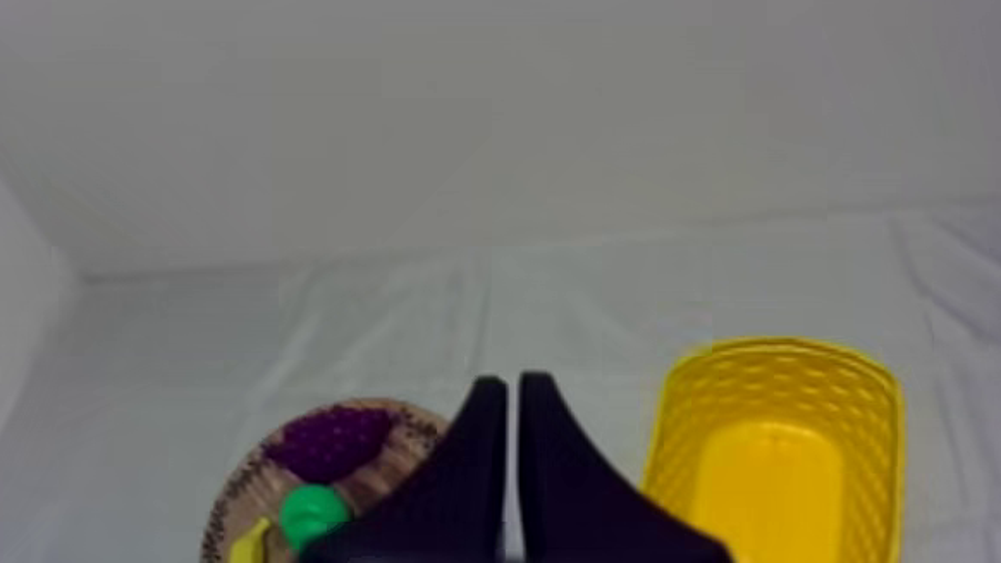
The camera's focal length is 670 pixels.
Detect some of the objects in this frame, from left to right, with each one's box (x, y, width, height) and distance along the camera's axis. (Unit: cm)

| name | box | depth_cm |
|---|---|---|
| brown woven plate | [200, 399, 247, 164] | 58.6 |
| purple grape bunch | [265, 406, 129, 80] | 56.3 |
| green ball | [280, 484, 71, 69] | 50.2 |
| yellow plastic basket | [643, 337, 262, 226] | 50.8 |

